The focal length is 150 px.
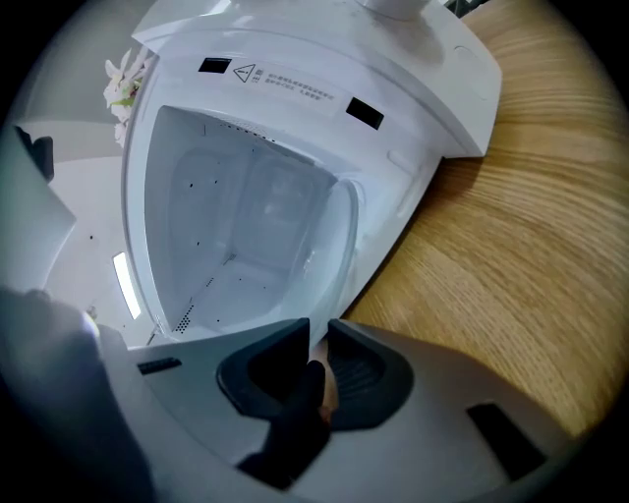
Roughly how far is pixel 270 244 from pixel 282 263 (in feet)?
0.215

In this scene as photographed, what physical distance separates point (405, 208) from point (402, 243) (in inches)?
1.62

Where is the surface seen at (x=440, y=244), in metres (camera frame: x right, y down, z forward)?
(0.088, -0.003, 0.090)

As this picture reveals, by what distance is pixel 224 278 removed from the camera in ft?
0.965

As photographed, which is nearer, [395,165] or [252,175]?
[395,165]

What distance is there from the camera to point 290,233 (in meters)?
0.361

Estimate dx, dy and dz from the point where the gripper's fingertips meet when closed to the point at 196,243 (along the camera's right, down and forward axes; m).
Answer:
(-0.203, -0.061, 0.104)

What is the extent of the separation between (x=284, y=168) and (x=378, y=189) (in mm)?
261

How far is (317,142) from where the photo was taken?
7.5 centimetres

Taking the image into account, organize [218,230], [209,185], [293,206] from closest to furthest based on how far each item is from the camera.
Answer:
[209,185], [218,230], [293,206]

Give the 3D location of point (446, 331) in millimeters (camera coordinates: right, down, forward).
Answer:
(77, 51, 66)

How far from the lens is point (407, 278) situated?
0.362 feet

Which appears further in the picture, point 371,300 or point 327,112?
point 371,300

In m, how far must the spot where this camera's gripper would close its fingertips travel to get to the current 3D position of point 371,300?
0.068

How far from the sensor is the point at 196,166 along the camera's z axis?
14.2cm

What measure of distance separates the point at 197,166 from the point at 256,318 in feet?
0.890

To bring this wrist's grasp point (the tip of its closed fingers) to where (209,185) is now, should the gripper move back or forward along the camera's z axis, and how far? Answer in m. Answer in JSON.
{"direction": "forward", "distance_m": 0.087}

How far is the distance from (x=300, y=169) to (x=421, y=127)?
25.8 centimetres

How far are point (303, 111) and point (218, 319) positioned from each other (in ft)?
0.987

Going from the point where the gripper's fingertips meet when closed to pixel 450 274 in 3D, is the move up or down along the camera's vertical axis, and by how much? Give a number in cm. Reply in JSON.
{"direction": "up", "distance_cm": 3.6}

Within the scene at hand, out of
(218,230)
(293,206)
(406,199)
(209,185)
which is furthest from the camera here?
(293,206)

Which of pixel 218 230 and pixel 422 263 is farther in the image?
pixel 218 230

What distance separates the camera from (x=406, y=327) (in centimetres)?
9.4

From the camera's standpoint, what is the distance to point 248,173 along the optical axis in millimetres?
276

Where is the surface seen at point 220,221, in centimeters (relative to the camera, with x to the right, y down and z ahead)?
(-20.3, -5.4, 27.1)

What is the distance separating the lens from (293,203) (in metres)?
0.328

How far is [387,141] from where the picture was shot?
0.076m
